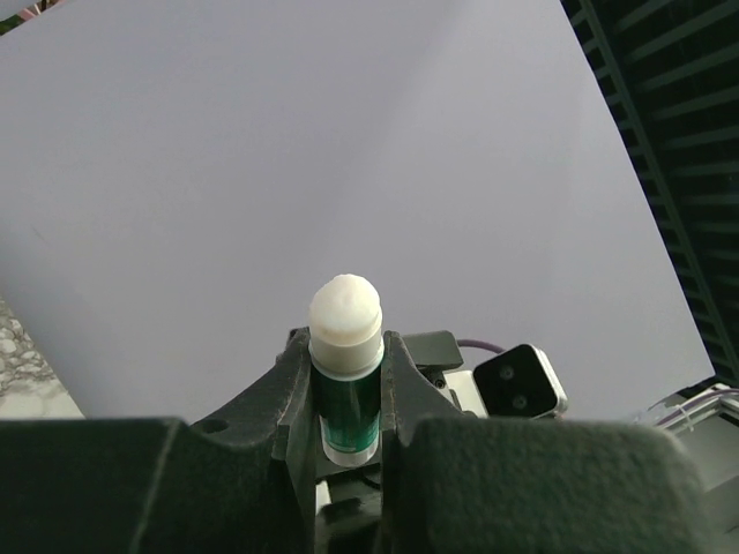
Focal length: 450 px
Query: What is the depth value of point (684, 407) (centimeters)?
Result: 77.3
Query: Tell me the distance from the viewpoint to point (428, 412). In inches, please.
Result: 3.2
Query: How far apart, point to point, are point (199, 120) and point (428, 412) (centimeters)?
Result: 70.5
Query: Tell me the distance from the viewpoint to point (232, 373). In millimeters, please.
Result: 740
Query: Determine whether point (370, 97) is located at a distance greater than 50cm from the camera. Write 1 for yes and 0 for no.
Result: 1
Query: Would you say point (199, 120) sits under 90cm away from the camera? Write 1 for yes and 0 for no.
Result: 1
